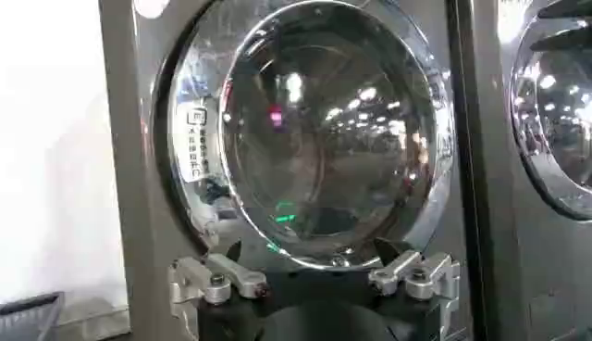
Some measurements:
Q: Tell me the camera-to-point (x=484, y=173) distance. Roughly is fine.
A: 27 inches.
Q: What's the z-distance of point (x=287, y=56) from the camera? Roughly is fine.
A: 20 inches.
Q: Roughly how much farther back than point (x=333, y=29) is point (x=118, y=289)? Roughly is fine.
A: 22 inches.
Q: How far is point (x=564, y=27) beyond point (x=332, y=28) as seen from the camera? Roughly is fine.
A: 10 inches.
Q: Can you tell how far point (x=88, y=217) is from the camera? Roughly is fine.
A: 41 inches.
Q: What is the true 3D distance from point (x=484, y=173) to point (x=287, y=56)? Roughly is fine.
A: 20 inches.
